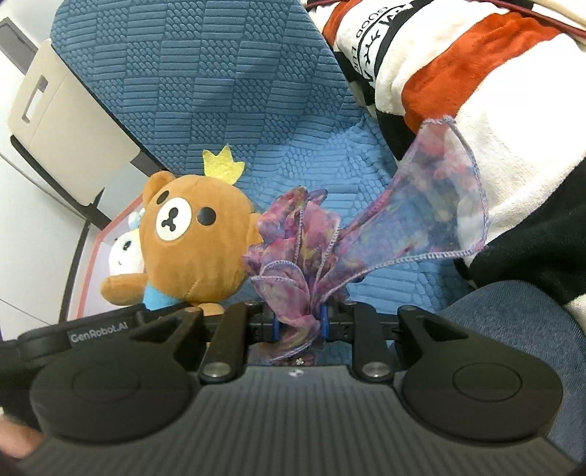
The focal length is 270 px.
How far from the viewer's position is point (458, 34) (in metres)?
0.179

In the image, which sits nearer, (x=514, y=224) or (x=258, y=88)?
(x=514, y=224)

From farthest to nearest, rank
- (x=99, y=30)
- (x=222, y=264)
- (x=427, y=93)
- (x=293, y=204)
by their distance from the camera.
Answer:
(x=99, y=30) → (x=427, y=93) → (x=222, y=264) → (x=293, y=204)

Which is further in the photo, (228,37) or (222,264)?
(228,37)

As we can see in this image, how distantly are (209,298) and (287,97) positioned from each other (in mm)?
331

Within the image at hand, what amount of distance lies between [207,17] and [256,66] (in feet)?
0.349

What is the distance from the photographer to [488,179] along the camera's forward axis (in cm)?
14.8

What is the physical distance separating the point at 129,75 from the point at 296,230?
15.69 inches

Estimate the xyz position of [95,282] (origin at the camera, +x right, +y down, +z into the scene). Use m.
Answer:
(-0.443, 0.123, 0.477)

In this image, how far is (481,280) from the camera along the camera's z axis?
15.3 cm

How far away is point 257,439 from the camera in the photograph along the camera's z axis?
0.122 ft

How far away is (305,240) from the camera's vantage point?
112 mm

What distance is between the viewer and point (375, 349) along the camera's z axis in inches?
2.59

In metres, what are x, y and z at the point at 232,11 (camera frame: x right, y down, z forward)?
(-0.087, -0.288, 0.279)

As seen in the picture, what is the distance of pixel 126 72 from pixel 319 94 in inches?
12.01

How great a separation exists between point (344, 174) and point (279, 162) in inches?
5.07

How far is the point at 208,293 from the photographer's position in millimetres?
166

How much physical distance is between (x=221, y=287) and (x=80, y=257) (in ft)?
2.322

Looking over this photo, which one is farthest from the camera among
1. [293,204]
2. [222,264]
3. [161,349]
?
[222,264]

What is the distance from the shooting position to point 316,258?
0.110 meters

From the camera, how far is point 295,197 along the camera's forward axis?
117 millimetres

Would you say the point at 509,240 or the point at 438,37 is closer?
the point at 509,240

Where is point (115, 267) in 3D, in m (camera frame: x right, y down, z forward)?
(-0.267, 0.062, 0.339)
